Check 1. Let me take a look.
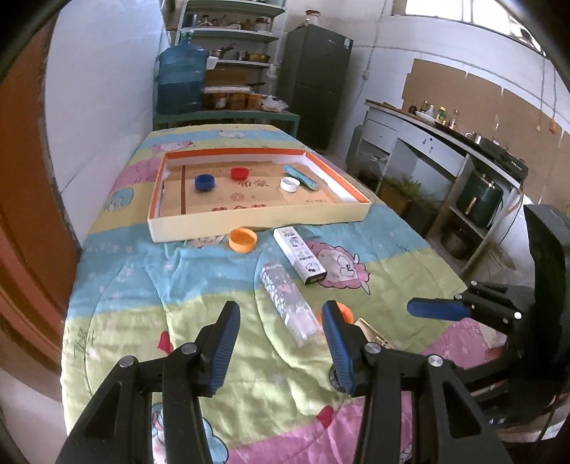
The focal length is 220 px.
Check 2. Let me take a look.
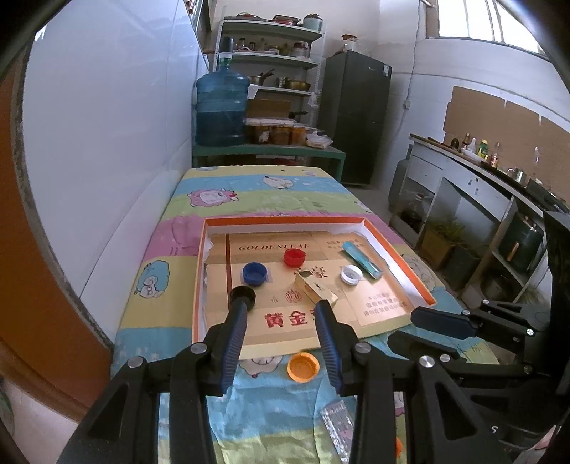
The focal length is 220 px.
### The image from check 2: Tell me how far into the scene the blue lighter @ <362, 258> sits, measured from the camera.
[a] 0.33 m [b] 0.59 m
[a]

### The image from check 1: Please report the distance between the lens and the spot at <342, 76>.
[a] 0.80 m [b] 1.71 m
[b]

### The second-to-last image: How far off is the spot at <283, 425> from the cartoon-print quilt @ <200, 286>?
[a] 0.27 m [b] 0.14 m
[b]

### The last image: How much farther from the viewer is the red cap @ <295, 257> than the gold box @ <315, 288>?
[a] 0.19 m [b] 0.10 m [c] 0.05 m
[c]

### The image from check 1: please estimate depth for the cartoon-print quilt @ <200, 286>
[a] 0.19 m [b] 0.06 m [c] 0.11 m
[a]

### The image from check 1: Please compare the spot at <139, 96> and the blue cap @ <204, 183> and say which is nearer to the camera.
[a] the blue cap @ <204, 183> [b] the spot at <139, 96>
[a]

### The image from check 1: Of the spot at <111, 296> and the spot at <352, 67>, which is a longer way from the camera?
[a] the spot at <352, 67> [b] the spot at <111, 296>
[a]

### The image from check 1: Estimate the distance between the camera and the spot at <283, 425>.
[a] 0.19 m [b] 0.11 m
[b]

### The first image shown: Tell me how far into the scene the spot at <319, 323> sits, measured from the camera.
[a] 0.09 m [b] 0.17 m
[b]

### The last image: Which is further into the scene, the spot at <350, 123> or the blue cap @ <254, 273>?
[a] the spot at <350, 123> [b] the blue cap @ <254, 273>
[a]

